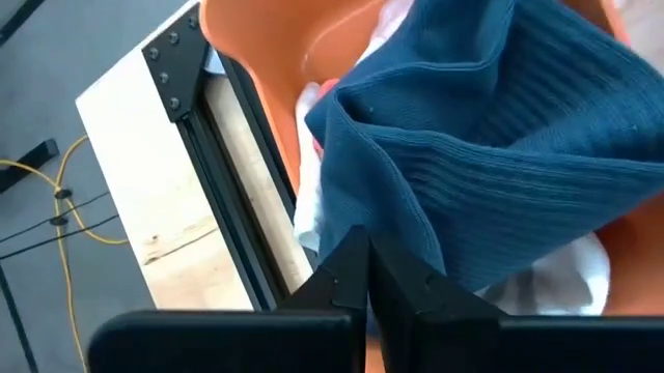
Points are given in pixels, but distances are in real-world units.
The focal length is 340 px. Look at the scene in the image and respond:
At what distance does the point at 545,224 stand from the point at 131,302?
1.692m

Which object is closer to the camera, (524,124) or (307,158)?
(524,124)

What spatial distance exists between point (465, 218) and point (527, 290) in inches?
2.77

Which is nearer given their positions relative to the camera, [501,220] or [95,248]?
[501,220]

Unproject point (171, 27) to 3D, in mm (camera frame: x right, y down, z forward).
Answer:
(-120, -120, 245)

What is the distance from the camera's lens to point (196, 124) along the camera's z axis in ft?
0.822

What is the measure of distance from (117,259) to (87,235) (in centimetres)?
21.1

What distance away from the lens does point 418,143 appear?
0.112 meters

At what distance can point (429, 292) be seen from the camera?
6.4cm

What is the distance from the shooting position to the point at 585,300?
0.143 meters

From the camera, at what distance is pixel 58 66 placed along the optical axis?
155.6 centimetres

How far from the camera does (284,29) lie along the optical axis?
0.204 metres

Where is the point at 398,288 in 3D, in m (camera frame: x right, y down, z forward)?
(0.013, 0.020, 0.068)

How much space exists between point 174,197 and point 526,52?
269mm

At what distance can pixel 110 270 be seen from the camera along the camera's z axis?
1.471 meters

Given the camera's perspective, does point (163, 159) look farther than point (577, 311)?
Yes

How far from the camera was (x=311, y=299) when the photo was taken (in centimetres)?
6.2
